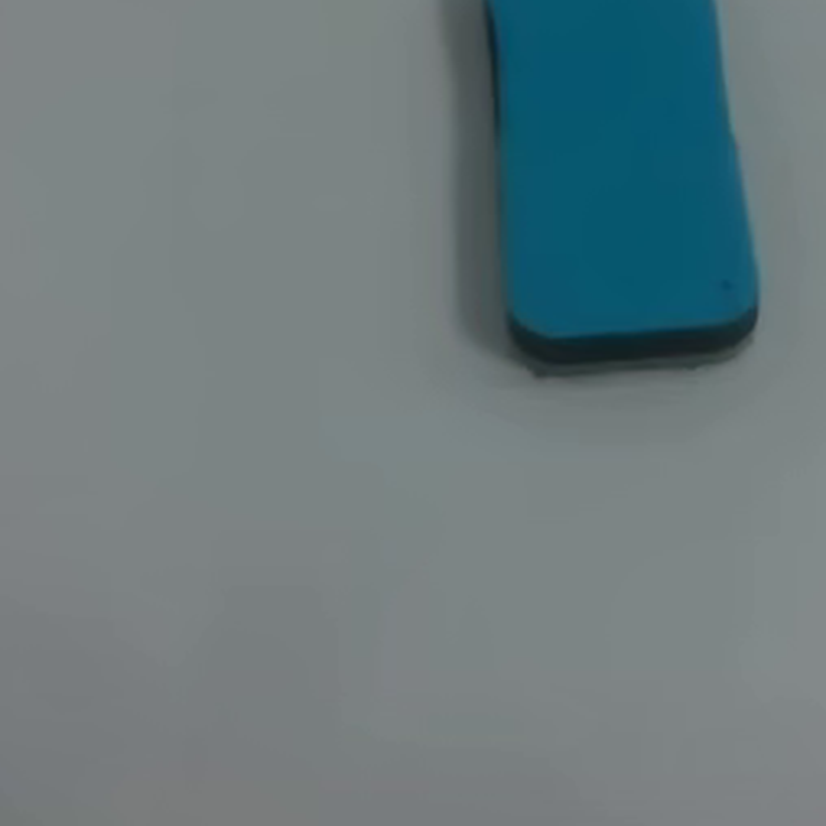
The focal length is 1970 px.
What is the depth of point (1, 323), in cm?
35.3
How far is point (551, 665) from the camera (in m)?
0.319
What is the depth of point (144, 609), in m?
0.326
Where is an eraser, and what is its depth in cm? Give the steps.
Location: (612, 128)
Edge pixels: (497, 140), (731, 122)
Apparent span = sqrt((731 - 497)**2 + (140 - 122)**2) = 235 px
Physical span ~ 4.3 cm
Distance from the camera = focal length * physical span / apparent span = 1970 * 4.3 / 235 = 36.0 cm
